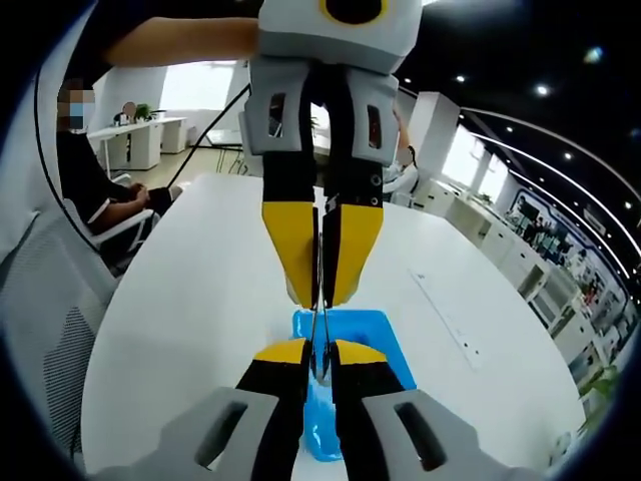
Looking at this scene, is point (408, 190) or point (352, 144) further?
point (408, 190)

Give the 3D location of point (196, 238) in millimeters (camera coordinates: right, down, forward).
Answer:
(-238, -11, 350)

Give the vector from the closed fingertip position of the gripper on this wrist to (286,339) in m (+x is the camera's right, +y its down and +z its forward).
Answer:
(-0.050, 0.058, 0.123)

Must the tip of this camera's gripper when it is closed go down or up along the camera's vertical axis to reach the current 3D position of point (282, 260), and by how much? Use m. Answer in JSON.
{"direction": "up", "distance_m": 0.056}

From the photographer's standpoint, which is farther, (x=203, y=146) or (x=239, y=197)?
(x=203, y=146)

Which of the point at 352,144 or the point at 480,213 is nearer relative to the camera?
the point at 352,144

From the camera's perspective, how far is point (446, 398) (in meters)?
0.207

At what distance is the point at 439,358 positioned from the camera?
271 millimetres

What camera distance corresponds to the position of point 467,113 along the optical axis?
10.803 feet

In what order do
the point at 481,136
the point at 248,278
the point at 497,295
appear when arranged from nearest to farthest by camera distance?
the point at 248,278 → the point at 497,295 → the point at 481,136

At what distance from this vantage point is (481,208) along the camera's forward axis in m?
2.596

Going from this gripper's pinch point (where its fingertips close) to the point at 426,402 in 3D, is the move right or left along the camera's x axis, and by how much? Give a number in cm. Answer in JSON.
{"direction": "right", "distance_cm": 2.9}

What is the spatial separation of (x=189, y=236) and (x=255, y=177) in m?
0.420

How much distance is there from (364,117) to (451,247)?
782 mm

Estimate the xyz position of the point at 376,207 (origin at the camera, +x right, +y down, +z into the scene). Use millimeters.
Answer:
(23, -16, 90)

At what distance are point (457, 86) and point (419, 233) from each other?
410.1cm

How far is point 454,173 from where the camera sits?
168.74 inches

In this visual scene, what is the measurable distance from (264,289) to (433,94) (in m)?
4.794

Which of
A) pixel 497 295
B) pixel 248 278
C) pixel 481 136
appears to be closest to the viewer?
pixel 248 278

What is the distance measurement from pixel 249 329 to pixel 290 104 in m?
0.249

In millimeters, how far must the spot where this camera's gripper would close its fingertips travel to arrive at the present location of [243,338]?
154

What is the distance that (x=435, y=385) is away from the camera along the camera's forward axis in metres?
0.227

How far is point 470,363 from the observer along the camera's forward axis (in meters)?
0.267

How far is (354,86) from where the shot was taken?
0.280 feet

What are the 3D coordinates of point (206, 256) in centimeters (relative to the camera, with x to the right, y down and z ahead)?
(-19.9, 1.9, 32.4)

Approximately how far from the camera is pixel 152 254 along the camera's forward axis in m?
0.278

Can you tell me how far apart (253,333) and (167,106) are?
5.182m
